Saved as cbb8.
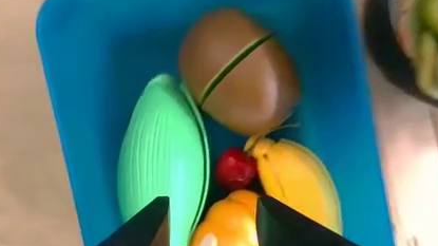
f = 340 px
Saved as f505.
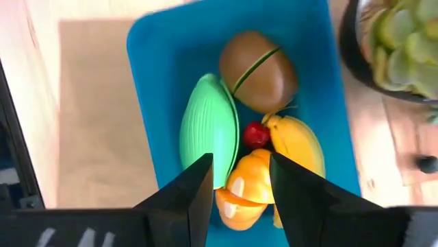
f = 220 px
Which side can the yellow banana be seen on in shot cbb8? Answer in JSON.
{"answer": "right"}
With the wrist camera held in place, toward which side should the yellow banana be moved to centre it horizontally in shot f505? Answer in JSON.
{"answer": "left"}
